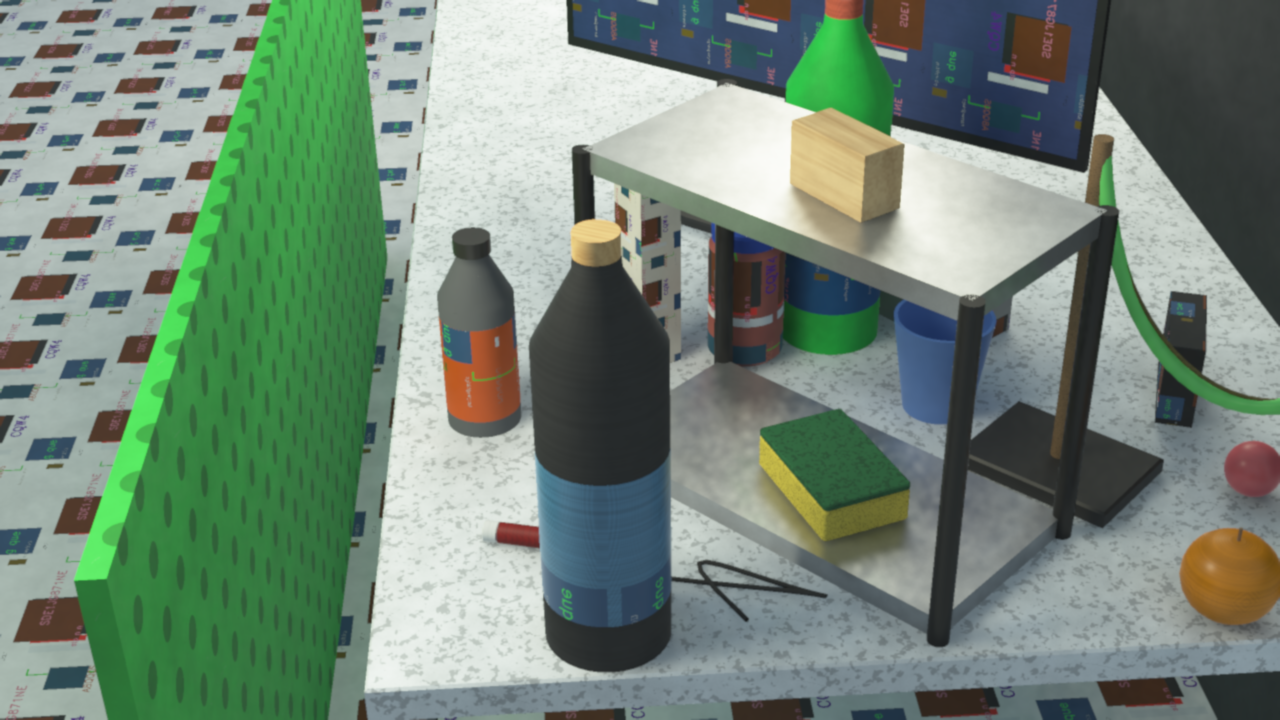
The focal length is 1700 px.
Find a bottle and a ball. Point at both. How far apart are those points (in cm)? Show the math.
Bottle: at (603, 462), depth ≈ 105.4 cm
Ball: at (1253, 468), depth ≈ 127.5 cm
Difference in the image plane ≈ 48.2 cm
Depth difference = 127.5 - 105.4 = 22.1 cm
Straight-line distance = sqrt(difference in the image plane^2 + depth difference^2) = sqrt(48.2^2 + 22.1^2) = 53.0 cm
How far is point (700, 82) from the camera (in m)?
2.00
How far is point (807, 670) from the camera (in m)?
1.15
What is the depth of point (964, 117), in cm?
154.8
